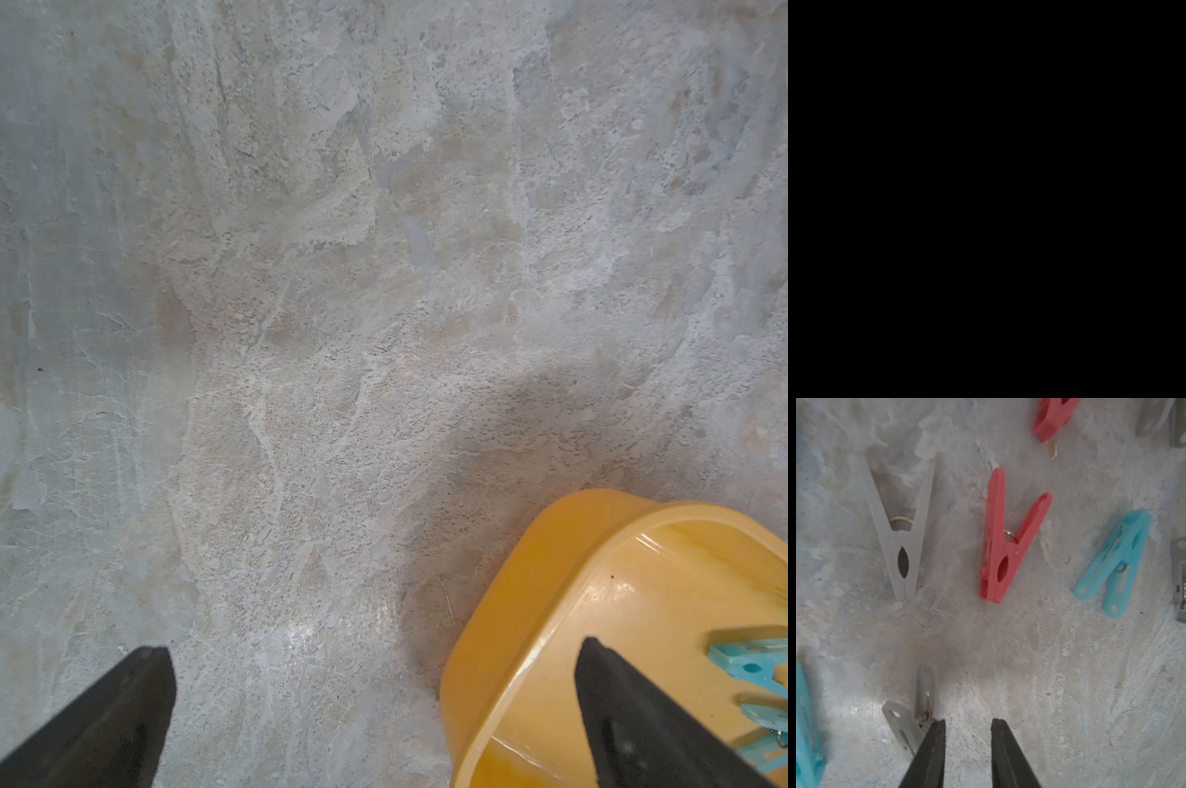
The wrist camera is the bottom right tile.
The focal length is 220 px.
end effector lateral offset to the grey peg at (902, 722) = Left 1.4 in
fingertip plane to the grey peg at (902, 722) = 0.5 in
